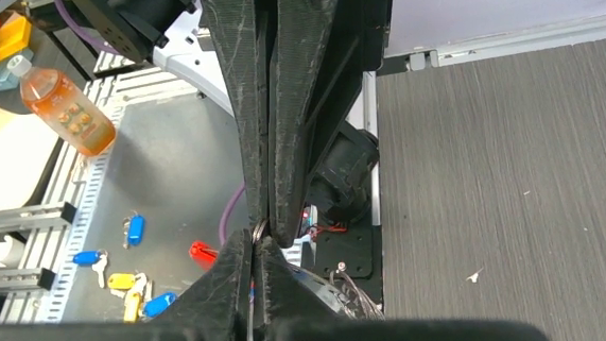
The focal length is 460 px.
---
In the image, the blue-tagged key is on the left.
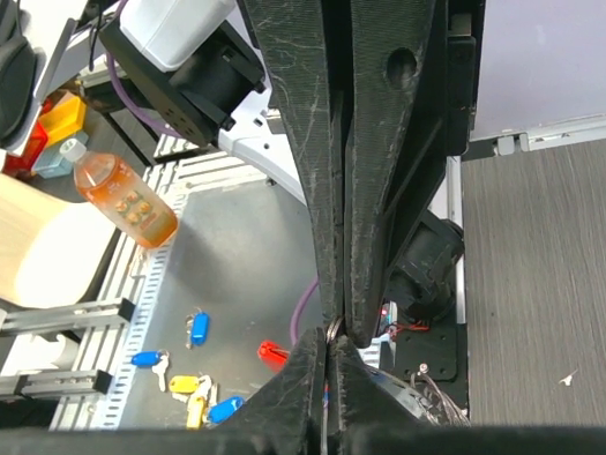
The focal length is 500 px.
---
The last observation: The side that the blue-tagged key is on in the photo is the left.
